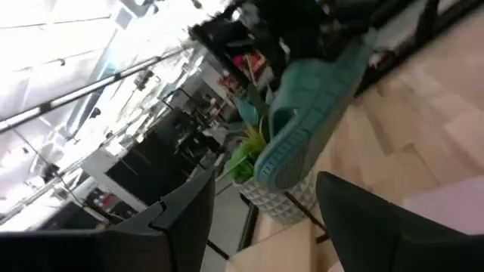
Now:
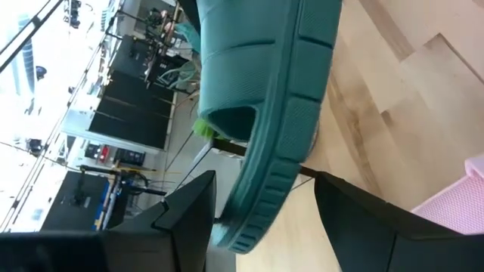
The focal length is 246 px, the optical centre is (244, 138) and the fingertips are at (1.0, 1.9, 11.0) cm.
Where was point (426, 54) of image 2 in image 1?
[402, 154]
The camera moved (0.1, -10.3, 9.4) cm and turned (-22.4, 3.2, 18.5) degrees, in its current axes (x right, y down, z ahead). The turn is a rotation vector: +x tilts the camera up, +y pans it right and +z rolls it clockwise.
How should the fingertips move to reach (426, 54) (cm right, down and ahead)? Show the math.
Match in image 1: (402, 154)
Lens distortion: small
Corrected for the turn = (402, 154) rotated by (22.4, -3.2, -18.5) degrees = (378, 4)
Parallax in y = 4 - 54 = -50 px
Pixels from centre = 4 - 138 = -134 px
Depth = (focal length * move down - pixels from centre * move ahead) / parallax = (246 * (-10.3) - (-134) * 9.4) / (-50) = (-2533.8 - (-1259.6)) / (-50) = -1274.2 / (-50) = 25.5 cm
Right of the camera ~ 19.2 cm
Down from the camera ~ -8.8 cm
From the fingertips = (right, down, depth) - fingertips = (19.2, -8.8, 25.5) - (1.0, 1.9, 11.0) = (18.2, -10.7, 14.5) cm
Between the fingers? no
